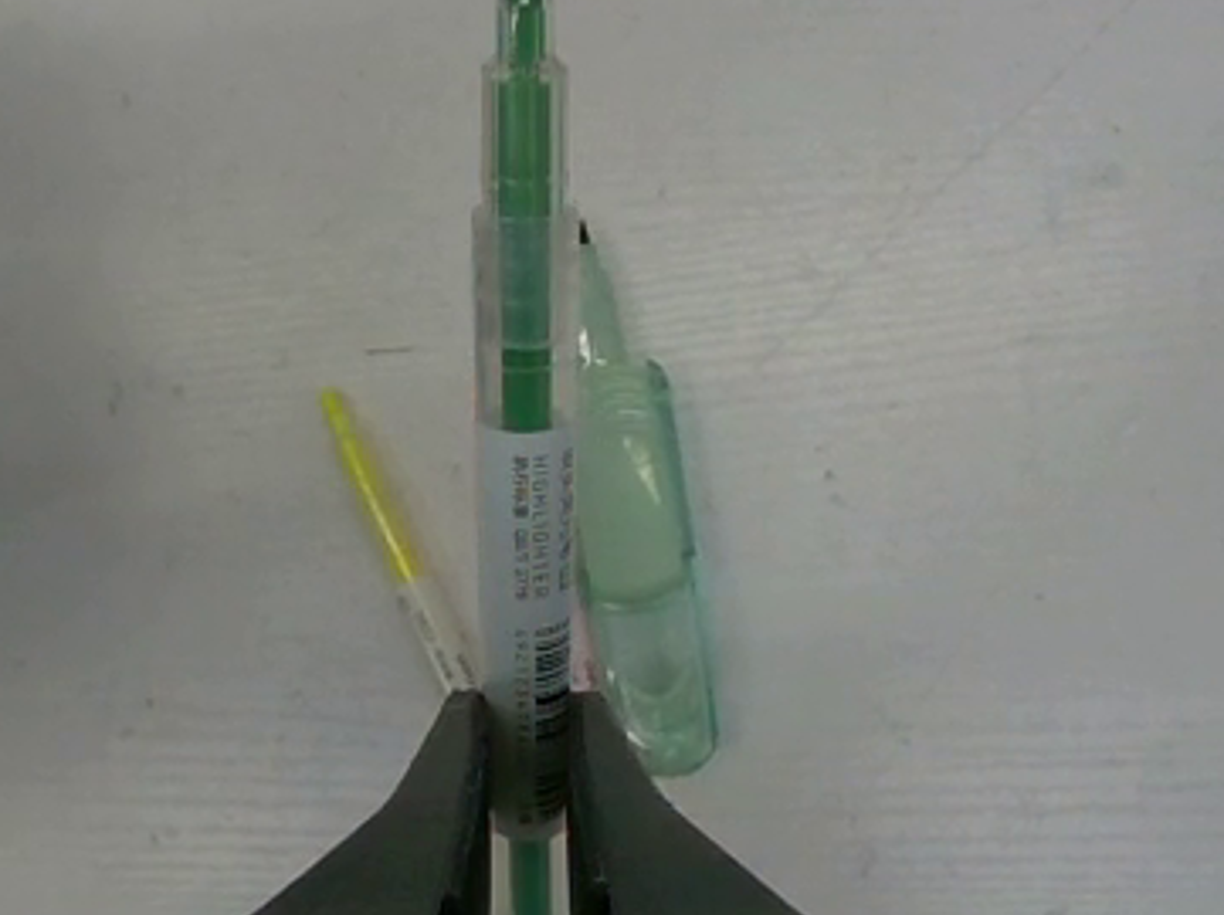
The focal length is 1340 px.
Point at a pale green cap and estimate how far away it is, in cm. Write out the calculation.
Position in the image: (635, 557)
Opposite edges: (588, 237), (669, 774)
Span in the image = sqrt((669 - 588)^2 + (774 - 237)^2) = 543 px
Real span: about 11.1 cm
Distance from the camera = focal length * real span / span in the image = 1340 * 11.1 / 543 = 27.4 cm
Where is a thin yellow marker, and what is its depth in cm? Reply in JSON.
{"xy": [391, 530], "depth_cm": 28.2}
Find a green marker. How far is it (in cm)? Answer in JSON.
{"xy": [517, 347], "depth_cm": 13.3}
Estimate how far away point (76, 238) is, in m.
0.295
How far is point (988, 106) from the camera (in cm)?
26.9
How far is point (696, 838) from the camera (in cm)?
10.2
